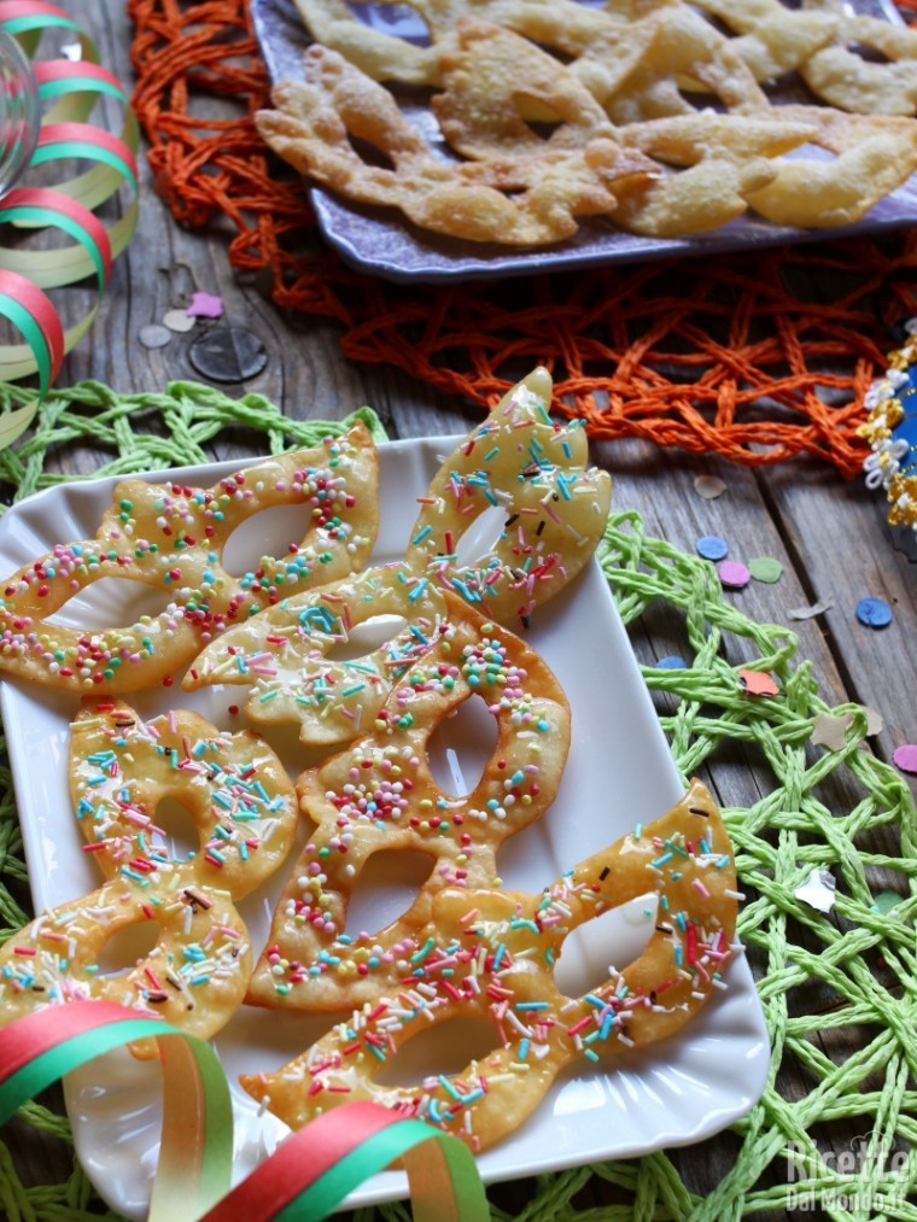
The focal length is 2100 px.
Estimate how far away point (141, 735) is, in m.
0.500
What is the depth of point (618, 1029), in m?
0.469
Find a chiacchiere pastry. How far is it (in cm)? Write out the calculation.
Location: (525, 992)
Opposite edges: (282, 1120), (734, 873)
Span in pixels = √((734 - 282)² + (1120 - 873)²) = 515 px
Actual span ≈ 11.5 cm
Distance = focal length · actual span / span in pixels = 2100 · 11.5 / 515 = 46.9 cm
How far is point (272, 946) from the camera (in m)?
0.476
